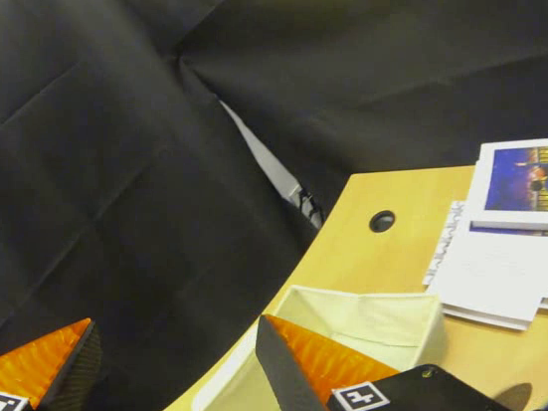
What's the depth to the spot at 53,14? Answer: 62.5cm.
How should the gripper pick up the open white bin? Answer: Pinch one of its thin rims gently.
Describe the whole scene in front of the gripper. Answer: A light wooden table with a round hole in its top stands in front of black fabric. An open whitish bin and some white items, including a spiral-bound pad and something with a blue night-time picture, are on it. The gripper's two orange and black fingers reach in from the bottom of the view.
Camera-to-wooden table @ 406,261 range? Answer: 54.2cm.
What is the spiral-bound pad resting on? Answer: The spiral-bound pad is on the light wooden table.
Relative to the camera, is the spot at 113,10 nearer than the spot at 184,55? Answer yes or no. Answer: Yes.
